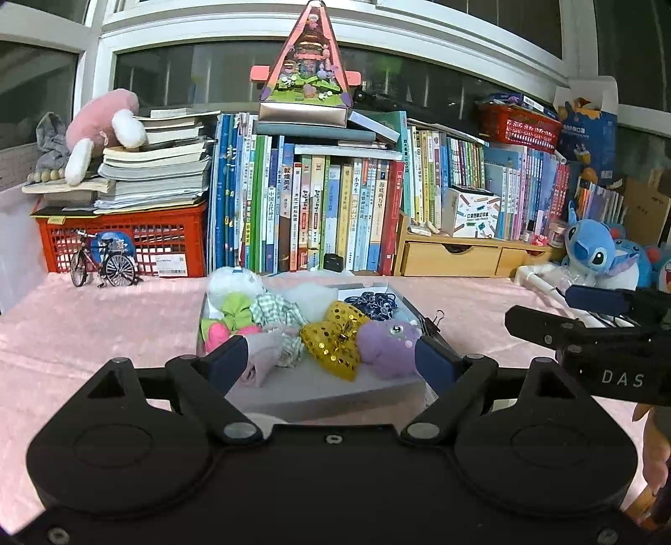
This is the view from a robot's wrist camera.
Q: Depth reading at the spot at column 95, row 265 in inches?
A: 17.9 in.
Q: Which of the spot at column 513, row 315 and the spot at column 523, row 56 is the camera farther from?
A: The spot at column 523, row 56.
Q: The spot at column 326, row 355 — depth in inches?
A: 13.1 in.
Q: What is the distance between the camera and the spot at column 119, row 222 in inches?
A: 17.7 in.
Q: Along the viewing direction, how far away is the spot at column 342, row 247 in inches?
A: 24.8 in.
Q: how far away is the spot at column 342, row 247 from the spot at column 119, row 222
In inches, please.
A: 17.0 in.
